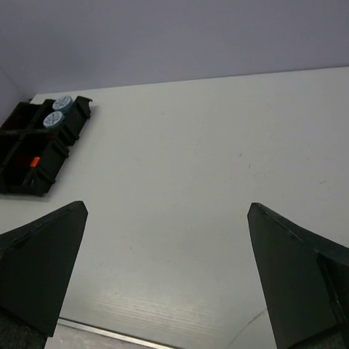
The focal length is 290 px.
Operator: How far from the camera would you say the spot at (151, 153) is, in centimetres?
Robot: 73.2
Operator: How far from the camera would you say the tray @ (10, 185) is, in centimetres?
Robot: 74.2
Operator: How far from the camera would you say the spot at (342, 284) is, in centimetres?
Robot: 6.7
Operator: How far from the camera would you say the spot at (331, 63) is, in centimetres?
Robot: 73.3
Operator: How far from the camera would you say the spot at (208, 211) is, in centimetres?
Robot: 59.0
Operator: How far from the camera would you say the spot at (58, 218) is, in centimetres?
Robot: 11.7
